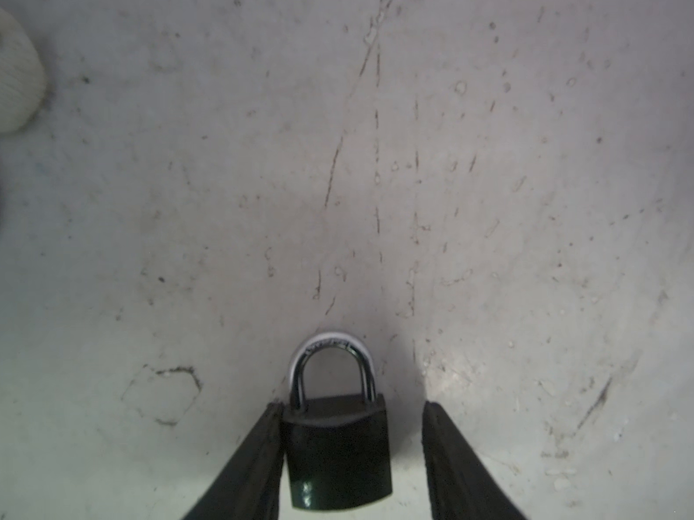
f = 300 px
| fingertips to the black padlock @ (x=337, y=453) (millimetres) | 10 |
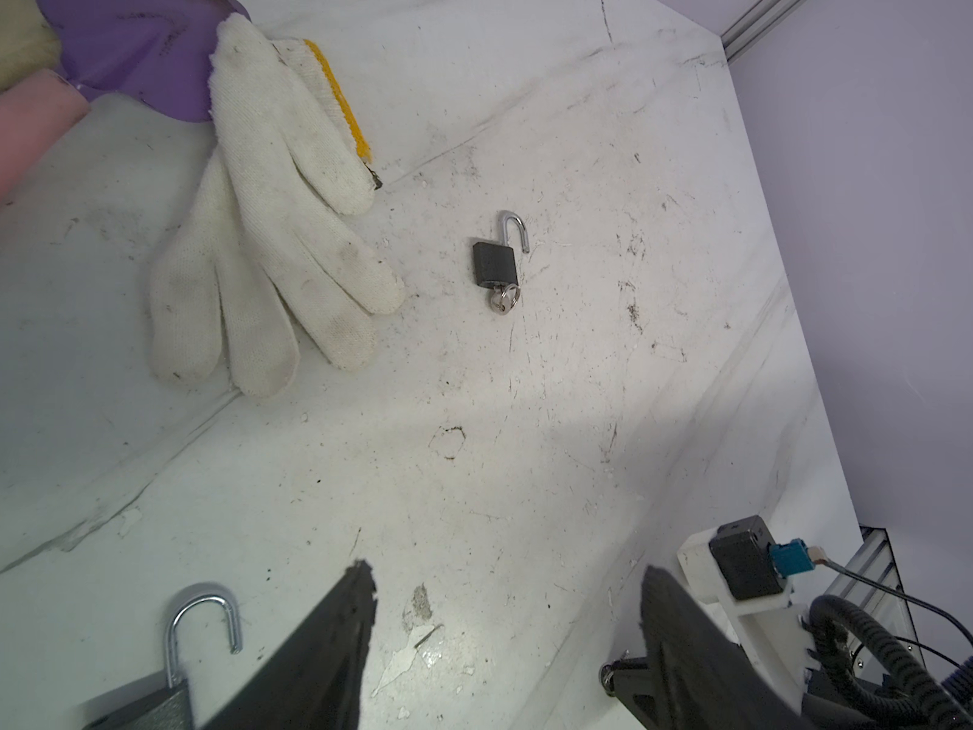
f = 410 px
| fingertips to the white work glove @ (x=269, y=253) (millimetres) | 193 |
